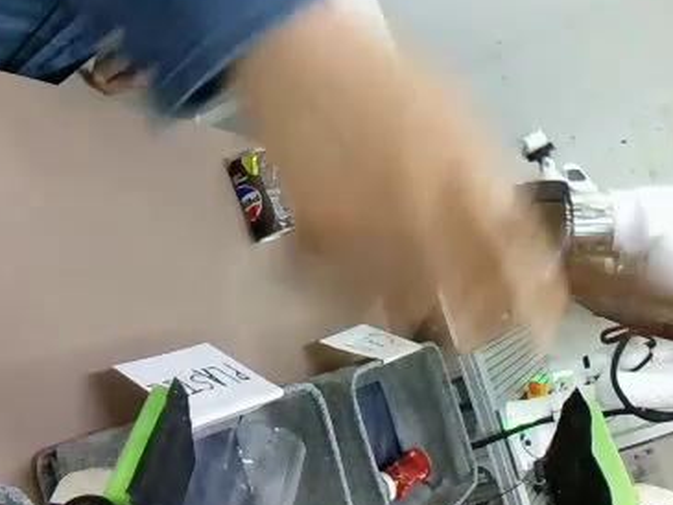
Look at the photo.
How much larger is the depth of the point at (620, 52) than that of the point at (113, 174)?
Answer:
About 2.50 m
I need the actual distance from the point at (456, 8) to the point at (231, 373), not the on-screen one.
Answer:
About 2.92 m
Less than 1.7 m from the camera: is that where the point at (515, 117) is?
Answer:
No
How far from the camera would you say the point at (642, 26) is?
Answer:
About 3.10 m
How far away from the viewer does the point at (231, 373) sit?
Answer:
About 0.60 m
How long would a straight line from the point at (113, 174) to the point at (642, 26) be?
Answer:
About 3.23 m
